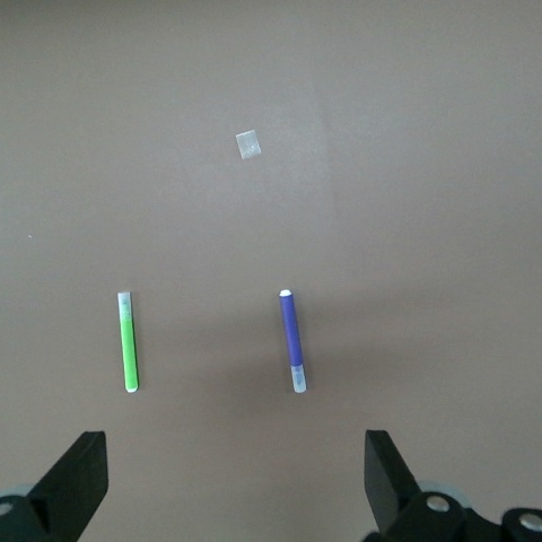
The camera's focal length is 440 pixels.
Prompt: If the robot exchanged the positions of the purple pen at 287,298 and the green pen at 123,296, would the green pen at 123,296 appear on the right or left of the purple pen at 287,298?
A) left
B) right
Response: B)

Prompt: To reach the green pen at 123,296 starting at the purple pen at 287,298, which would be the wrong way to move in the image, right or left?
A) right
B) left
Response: A)

